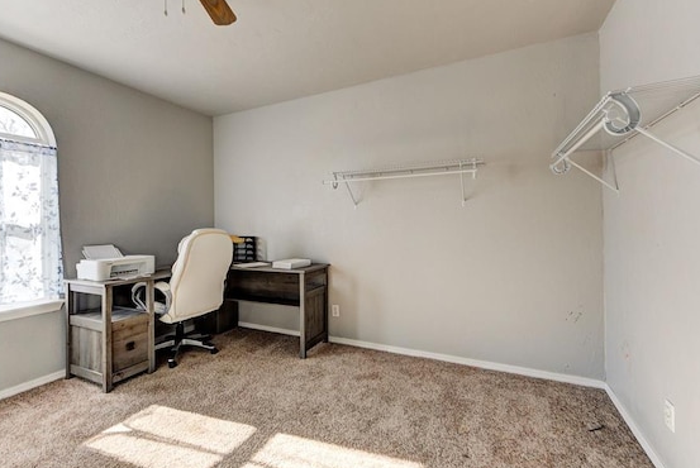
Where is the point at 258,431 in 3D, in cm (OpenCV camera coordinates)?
(-51, 110, 181)

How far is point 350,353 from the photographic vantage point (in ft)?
9.64

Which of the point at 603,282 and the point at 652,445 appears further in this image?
the point at 603,282

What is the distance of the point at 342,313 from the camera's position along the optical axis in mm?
3180

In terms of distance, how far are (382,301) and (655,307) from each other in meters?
1.81

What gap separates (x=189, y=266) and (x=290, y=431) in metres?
1.42

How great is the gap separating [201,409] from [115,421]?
47 cm

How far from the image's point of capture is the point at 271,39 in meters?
2.25

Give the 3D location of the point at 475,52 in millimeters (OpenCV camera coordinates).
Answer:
(952, -1395, 2537)

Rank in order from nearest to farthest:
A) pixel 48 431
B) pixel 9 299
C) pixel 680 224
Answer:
pixel 680 224 → pixel 48 431 → pixel 9 299

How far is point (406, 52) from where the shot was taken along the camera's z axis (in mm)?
2498

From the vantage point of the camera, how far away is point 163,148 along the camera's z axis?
322 centimetres

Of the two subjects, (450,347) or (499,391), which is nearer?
(499,391)

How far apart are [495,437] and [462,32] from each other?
8.22 feet

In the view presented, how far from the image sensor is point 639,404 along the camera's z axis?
1.82 metres

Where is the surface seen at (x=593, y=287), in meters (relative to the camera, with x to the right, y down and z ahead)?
(1.66, 0.37, 2.36)

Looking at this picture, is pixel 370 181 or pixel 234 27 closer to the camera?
pixel 234 27

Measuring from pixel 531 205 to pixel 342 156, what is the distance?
5.41ft

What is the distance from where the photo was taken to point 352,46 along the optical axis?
7.79 feet

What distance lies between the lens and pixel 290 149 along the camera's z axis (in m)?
3.39

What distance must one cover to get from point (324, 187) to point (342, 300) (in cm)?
112

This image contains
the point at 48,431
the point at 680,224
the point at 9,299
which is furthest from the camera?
the point at 9,299

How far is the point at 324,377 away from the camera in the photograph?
2474 mm
